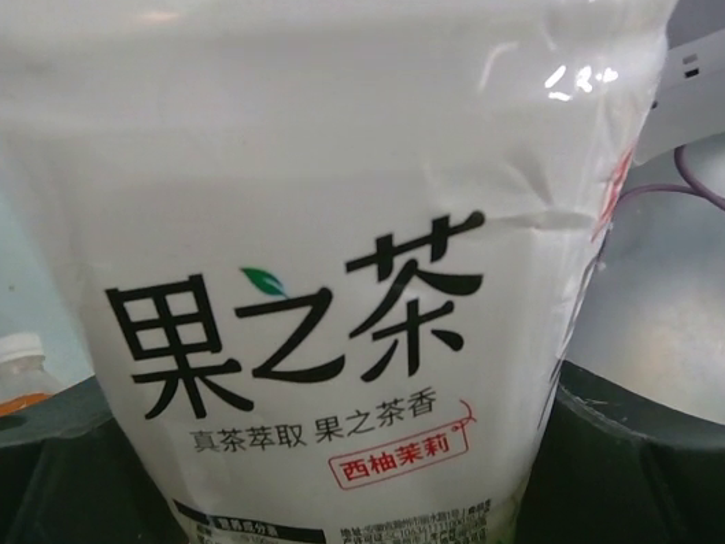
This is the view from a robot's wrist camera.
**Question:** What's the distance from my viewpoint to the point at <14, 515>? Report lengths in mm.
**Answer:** 59 mm

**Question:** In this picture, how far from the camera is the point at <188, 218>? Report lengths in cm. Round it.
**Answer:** 5 cm

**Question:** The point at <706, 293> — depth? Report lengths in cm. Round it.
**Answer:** 54 cm

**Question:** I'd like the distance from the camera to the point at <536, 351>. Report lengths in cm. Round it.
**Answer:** 7 cm

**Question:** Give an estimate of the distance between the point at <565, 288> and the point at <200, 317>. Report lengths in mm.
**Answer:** 43 mm

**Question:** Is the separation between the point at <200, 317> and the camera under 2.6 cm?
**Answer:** No

